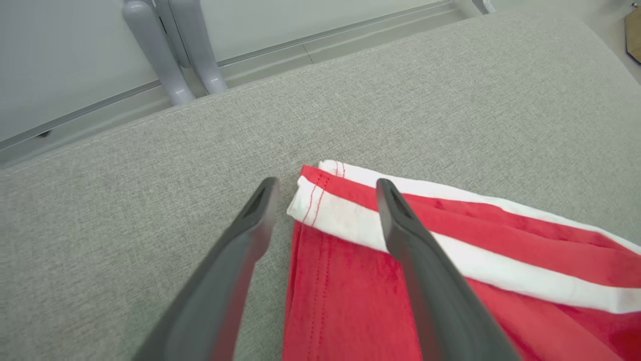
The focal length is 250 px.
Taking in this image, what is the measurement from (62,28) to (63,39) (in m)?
0.016

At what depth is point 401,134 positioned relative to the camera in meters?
0.191

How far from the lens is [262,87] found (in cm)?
18.7

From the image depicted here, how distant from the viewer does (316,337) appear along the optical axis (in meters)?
0.119

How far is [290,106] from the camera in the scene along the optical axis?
0.185m

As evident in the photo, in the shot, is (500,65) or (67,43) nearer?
(500,65)

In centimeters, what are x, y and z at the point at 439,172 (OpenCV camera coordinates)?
(9.0, 0.0, 18.3)

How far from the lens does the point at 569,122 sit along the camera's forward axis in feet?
0.798

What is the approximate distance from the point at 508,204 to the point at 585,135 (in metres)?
0.174

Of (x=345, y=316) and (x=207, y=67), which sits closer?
(x=345, y=316)

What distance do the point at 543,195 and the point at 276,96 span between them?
0.235m

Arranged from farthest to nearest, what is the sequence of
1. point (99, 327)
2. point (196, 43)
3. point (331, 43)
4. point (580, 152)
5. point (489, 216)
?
point (331, 43) → point (196, 43) → point (580, 152) → point (489, 216) → point (99, 327)

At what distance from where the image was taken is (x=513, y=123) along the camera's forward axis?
22.1cm

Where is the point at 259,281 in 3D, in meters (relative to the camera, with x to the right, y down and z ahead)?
(-0.033, 0.059, 0.132)

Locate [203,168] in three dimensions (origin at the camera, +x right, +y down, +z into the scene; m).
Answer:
(-0.073, -0.002, 0.152)

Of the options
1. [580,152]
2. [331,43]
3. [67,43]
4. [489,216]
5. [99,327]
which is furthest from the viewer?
[331,43]

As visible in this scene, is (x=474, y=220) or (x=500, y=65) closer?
(x=474, y=220)

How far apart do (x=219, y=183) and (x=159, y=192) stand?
3.3cm

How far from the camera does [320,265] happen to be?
138 millimetres

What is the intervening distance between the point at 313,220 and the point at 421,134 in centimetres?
11.9

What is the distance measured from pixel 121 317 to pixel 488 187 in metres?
0.247

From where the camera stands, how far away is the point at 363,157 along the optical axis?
175mm

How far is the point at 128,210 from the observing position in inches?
5.29
